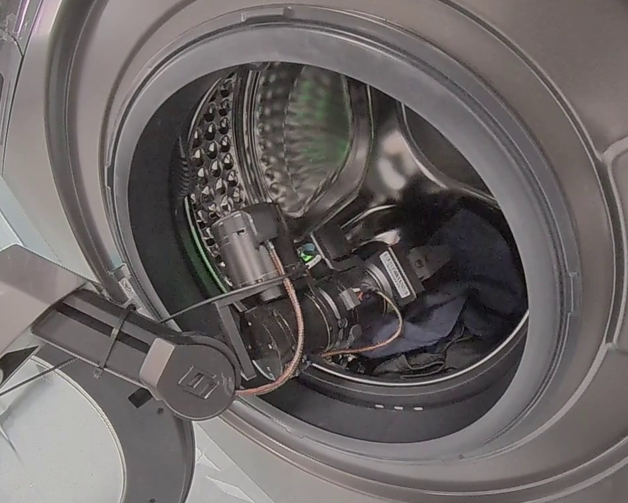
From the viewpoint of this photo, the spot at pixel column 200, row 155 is 29 cm away.
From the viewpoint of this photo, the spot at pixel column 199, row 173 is 30 cm away.
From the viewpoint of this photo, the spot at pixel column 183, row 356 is 20 cm away.
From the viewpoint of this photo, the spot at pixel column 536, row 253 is 13 cm away.
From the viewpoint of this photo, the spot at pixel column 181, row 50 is 16 cm away.
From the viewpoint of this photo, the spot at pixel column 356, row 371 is 35 cm away.
